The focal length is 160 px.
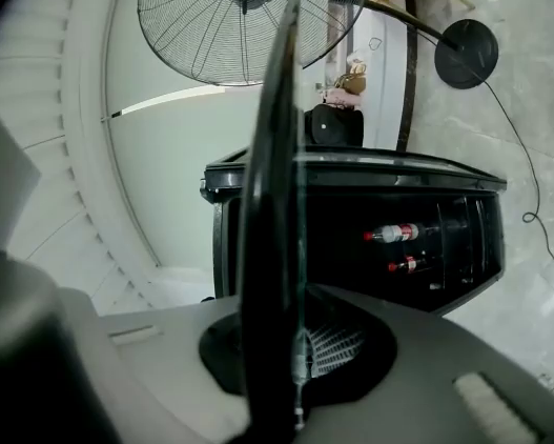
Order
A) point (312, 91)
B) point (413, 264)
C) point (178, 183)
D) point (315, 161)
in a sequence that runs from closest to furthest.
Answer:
point (315, 161), point (413, 264), point (312, 91), point (178, 183)

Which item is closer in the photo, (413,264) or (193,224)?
(413,264)

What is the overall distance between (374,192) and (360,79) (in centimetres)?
90.8

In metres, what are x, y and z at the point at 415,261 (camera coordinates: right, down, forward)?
(0.475, 0.152, 0.427)

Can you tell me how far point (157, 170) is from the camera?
1.236 m

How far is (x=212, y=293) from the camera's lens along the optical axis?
5.941ft

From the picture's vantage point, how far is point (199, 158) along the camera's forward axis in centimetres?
117.7

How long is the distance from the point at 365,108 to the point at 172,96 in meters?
1.393

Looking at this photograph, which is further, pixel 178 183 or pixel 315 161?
pixel 178 183

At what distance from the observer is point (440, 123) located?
1.655ft

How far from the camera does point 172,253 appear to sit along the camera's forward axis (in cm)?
174.7

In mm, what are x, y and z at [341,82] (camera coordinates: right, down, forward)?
(356, -836, 697)

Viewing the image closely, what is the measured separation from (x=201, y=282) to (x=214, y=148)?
141.0 cm

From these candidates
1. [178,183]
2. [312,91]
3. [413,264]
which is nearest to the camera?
[413,264]

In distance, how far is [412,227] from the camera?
18.72 inches

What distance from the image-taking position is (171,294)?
1.904 m

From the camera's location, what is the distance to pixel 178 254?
5.740 feet

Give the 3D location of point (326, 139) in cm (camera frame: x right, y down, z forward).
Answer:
(30.5, -52.7, 90.1)

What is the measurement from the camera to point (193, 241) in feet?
5.331

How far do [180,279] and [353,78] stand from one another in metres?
2.452

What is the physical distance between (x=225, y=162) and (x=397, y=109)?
1.144m

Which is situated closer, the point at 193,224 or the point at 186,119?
the point at 186,119

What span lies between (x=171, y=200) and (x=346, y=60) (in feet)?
5.997
